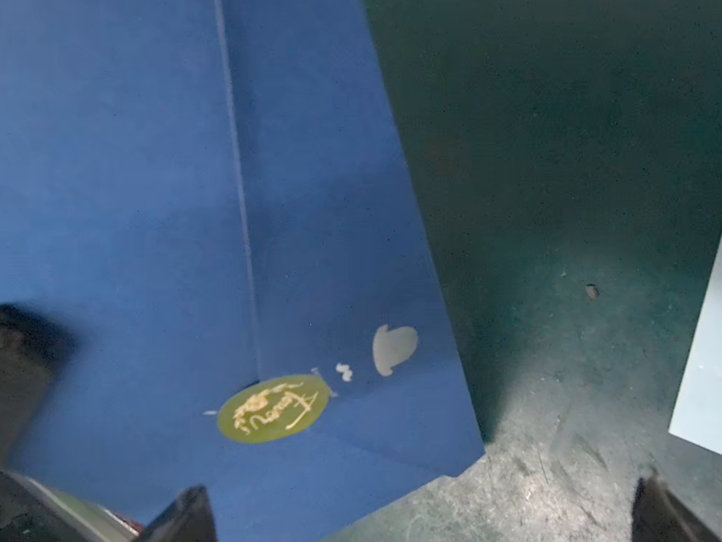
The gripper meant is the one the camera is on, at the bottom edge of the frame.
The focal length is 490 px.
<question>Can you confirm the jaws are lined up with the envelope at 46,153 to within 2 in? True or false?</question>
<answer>false</answer>
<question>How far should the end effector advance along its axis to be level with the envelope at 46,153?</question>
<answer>approx. 1.8 cm</answer>
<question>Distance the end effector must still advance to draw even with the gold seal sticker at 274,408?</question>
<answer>approx. 5.0 cm</answer>
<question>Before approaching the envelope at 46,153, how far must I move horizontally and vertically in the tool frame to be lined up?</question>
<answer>left by 6.4 cm, up by 6.3 cm</answer>
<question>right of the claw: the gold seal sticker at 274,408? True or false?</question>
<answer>false</answer>
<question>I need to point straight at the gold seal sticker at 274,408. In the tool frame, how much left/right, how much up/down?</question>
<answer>left by 4.4 cm, down by 2.3 cm</answer>
